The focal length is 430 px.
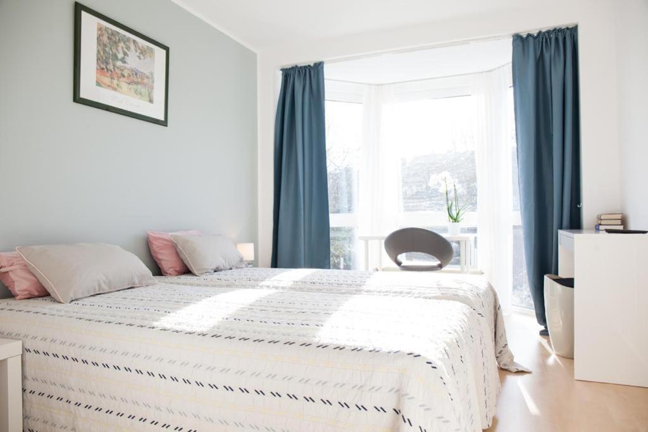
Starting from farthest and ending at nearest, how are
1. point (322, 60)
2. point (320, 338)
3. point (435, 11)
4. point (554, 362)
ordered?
point (322, 60) > point (435, 11) > point (554, 362) > point (320, 338)

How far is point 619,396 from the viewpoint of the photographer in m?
2.19

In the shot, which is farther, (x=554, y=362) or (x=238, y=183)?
(x=238, y=183)

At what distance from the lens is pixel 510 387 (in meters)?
2.32

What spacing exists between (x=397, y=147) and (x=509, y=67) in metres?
1.32

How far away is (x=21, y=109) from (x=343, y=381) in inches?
85.0

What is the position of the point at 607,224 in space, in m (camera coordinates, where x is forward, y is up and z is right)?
(2.96, -0.06, 1.95)

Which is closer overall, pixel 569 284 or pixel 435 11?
pixel 569 284

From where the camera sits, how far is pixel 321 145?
4.18 m

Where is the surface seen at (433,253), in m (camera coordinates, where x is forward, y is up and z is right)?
(3.55, -0.31, 0.90)

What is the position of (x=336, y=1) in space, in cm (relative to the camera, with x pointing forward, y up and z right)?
(334, 167, 10)

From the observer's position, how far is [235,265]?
10.1 ft

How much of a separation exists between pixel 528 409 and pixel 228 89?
10.8 feet

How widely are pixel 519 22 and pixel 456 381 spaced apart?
10.6ft

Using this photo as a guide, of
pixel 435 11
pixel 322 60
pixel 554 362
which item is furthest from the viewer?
pixel 322 60

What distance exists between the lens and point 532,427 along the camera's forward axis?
1.88 meters

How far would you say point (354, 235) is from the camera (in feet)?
15.5

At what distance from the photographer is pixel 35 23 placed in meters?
2.26

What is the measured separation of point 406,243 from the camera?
362 centimetres

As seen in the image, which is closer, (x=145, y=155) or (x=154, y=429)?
(x=154, y=429)

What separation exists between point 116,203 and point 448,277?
2078 millimetres

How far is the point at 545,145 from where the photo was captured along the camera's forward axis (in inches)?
135

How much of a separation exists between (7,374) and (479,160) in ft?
13.1
